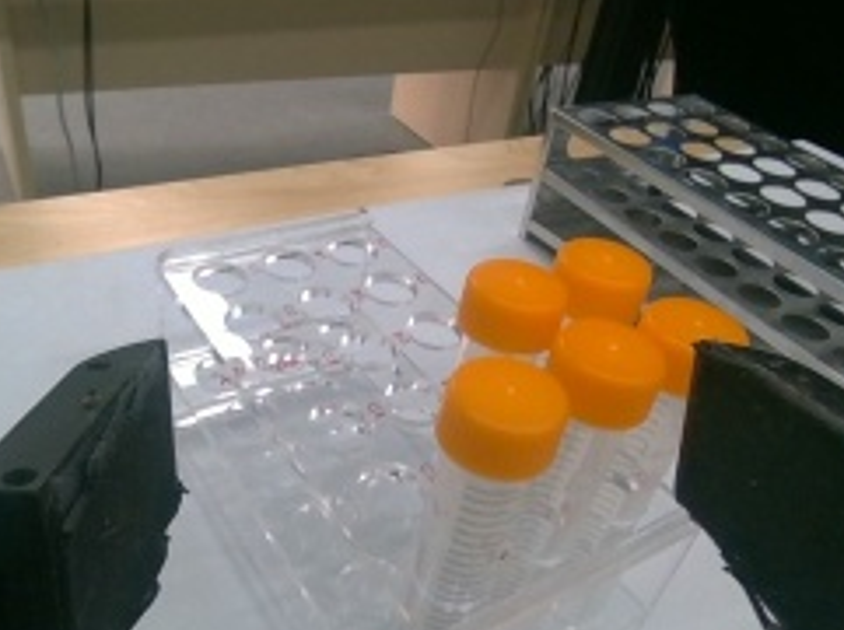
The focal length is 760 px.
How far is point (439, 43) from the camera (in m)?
1.654
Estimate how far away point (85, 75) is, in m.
1.399
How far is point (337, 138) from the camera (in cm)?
228.3
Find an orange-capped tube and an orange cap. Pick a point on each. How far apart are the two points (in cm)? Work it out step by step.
Orange-capped tube: at (604, 271), depth: about 16.1 cm
Orange cap: at (502, 418), depth: about 12.3 cm
Difference across the image: about 4.1 cm
Depth difference = 16.1 - 12.3 = 3.8 cm
Distance = sqrt(difference across the image^2 + depth difference^2) = sqrt(4.1^2 + 3.8^2) = 5.6 cm
